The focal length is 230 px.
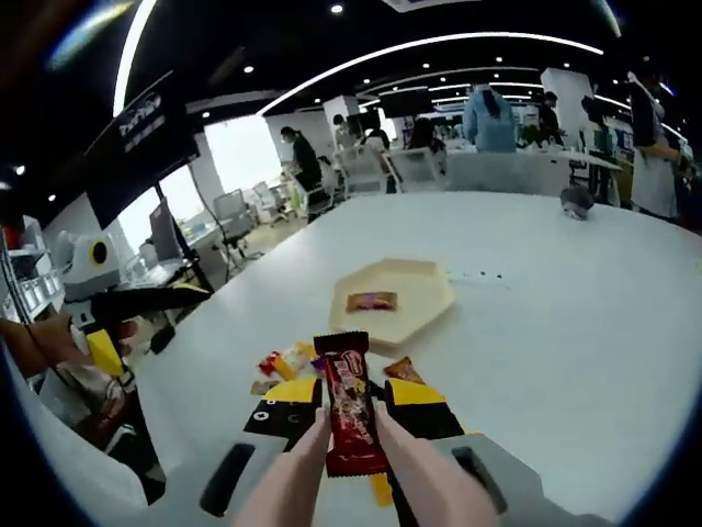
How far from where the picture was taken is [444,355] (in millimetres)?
199

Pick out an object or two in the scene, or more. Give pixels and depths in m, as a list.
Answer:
- red snack bar (348,401): 0.090 m

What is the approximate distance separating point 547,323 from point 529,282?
0.085 m

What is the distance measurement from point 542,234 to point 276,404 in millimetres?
649

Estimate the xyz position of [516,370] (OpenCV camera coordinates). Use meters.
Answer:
(0.161, 0.098, 0.175)

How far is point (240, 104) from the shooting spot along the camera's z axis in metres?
3.001

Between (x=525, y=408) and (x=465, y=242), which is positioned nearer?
(x=525, y=408)

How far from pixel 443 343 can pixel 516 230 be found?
0.411m

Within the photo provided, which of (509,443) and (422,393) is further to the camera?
(509,443)

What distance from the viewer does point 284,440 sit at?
5.6 centimetres

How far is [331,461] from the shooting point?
66 mm

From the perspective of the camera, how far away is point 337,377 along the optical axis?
9.9cm

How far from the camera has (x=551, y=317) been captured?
0.223 m

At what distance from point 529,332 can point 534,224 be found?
45.7 centimetres

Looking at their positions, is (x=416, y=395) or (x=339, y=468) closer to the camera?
(x=339, y=468)

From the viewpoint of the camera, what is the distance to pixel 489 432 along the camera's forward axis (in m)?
0.131

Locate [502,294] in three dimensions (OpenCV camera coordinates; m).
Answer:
(0.196, 0.030, 0.262)

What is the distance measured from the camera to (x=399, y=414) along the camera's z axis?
7.3 centimetres
